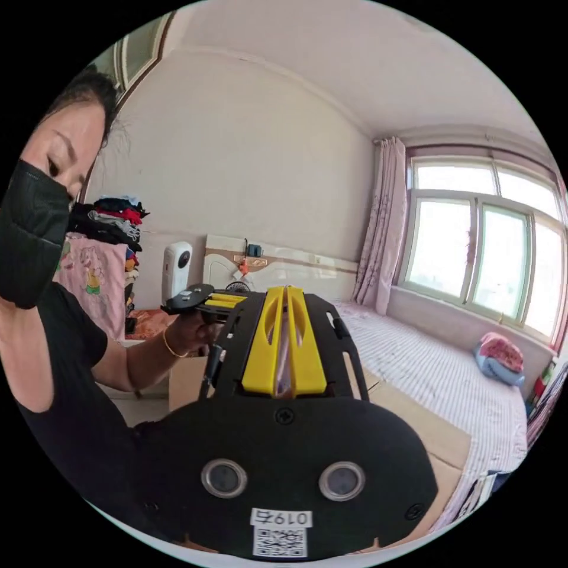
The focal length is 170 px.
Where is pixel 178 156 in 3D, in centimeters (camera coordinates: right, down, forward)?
(-108.3, -133.3, 113.8)

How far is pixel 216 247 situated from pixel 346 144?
243.6 cm

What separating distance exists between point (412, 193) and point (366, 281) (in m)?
1.720

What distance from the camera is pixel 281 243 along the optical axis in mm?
1905

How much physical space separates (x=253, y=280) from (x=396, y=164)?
2.791 metres

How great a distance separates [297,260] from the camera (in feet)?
6.590

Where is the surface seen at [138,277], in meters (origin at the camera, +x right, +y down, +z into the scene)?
(-1.506, -0.117, 1.294)

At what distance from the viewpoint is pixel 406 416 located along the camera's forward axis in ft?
1.897

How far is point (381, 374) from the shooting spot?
971 mm

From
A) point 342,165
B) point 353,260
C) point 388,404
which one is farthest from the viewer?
point 353,260

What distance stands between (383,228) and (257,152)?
2044 mm

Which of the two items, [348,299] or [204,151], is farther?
[348,299]

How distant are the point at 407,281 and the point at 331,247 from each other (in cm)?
143.8

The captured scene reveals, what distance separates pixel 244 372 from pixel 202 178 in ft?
6.235

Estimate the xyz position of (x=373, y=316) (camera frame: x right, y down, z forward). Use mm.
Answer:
(1186, 375, 2089)

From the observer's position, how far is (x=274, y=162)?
1585 mm

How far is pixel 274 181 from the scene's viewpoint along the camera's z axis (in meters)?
1.658

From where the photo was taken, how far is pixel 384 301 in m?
2.214

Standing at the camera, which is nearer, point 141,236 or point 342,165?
point 141,236

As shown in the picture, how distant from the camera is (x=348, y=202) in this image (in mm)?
2188

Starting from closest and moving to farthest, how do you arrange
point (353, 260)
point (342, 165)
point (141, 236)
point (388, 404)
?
point (388, 404) < point (141, 236) < point (342, 165) < point (353, 260)

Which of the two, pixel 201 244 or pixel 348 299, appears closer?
pixel 201 244

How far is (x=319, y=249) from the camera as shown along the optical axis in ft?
7.153
